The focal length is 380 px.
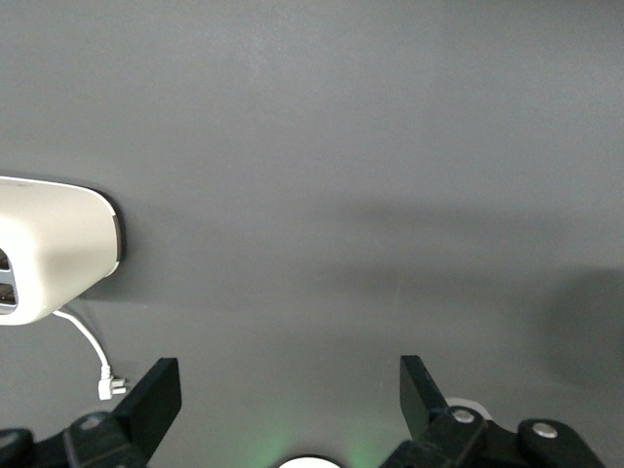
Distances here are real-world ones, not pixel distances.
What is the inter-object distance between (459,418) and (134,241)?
0.539 metres

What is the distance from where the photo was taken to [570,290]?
52.8 centimetres

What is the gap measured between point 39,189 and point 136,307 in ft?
0.699

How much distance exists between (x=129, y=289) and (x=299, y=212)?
0.961 ft

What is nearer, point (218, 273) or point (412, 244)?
point (412, 244)

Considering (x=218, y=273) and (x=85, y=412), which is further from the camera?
(x=85, y=412)

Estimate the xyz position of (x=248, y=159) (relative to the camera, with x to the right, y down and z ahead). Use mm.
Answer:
(-88, -104, 498)

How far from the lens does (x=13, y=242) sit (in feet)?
1.236

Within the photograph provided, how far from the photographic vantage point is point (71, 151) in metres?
0.510

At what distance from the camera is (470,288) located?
1.761 ft

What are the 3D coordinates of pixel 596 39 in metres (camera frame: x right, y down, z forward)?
(0.319, -0.226, 0.426)

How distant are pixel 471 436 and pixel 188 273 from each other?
0.515m

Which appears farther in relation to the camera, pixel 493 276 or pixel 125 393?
pixel 125 393

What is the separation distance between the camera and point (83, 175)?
0.520 meters

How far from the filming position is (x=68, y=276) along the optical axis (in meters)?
0.434

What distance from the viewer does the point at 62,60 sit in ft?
1.551

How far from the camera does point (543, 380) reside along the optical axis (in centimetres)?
57.9
